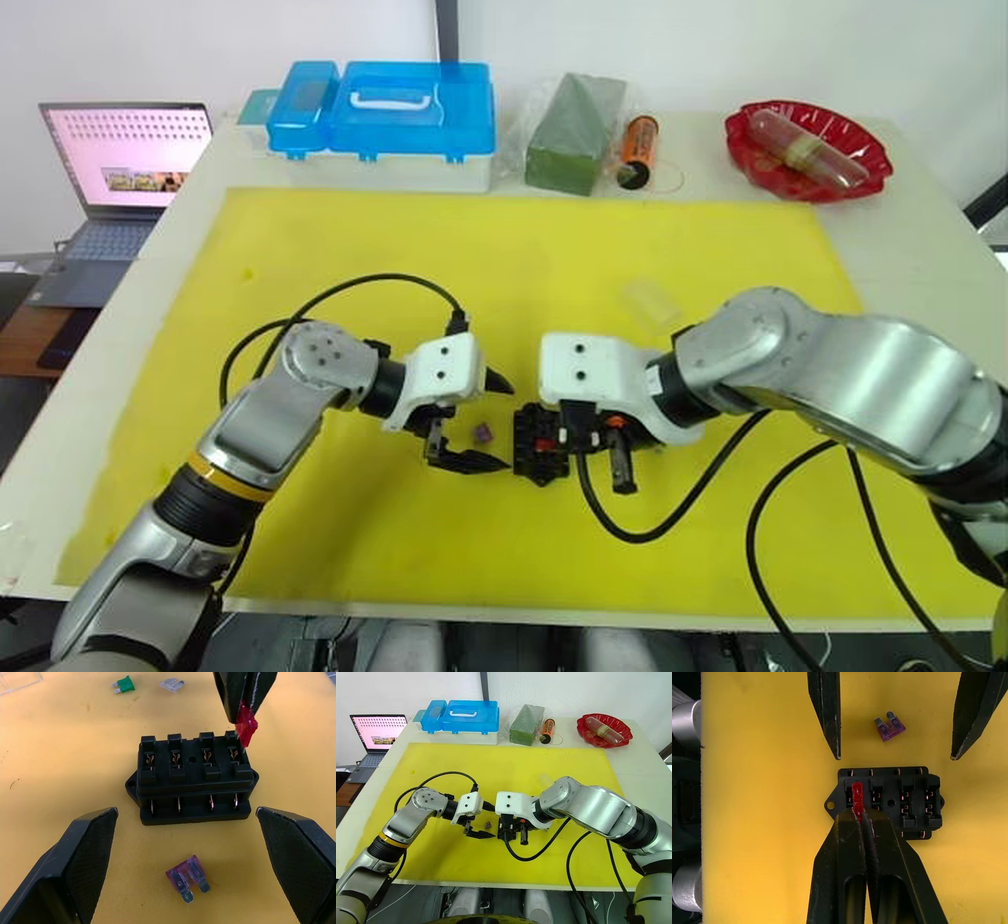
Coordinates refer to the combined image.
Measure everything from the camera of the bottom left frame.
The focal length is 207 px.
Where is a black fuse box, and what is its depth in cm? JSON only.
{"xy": [193, 779], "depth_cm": 11.3}
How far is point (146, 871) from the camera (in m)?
0.116
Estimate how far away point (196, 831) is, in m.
0.127
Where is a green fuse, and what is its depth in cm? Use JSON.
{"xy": [124, 685], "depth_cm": 19.6}
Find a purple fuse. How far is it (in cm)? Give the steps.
Position in the image: (188, 877)
Edge pixels: (174, 888), (203, 871)
Span in the image = sqrt((203 - 174)**2 + (888 - 871)**2) = 34 px
Real span ~ 1.8 cm
Distance = focal length * real span / span in the image = 207 * 1.8 / 34 = 11.0 cm
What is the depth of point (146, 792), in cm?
11.4
